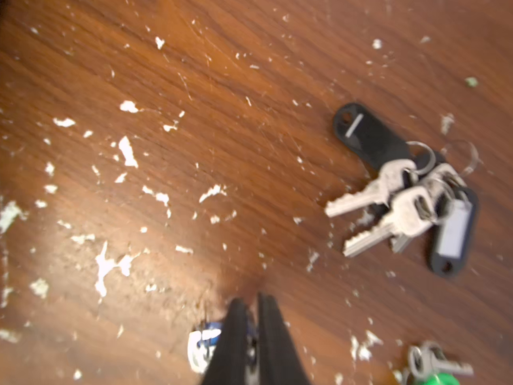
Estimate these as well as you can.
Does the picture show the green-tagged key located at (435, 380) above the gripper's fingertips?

No.

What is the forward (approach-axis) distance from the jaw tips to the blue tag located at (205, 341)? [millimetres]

Along where the gripper points, the separation between its tips and the blue tag located at (205, 341) is 25 mm.

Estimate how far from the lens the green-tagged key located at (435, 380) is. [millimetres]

Measured from the camera, the green-tagged key located at (435, 380) is 147 mm away.

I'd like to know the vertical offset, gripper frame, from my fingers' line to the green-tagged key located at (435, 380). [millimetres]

In the gripper's own frame, the green-tagged key located at (435, 380)'s up/down displacement from the approach line is 80 mm down.

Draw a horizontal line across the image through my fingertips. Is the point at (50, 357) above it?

No.

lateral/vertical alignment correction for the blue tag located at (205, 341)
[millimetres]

The in-plane displacement between the gripper axis and the blue tag located at (205, 341) amounts to 17 mm to the left and 58 mm down.

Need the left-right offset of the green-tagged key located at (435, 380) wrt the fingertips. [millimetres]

Centering the tool tip on the green-tagged key located at (435, 380) calls for a sideways translation of 111 mm to the right.

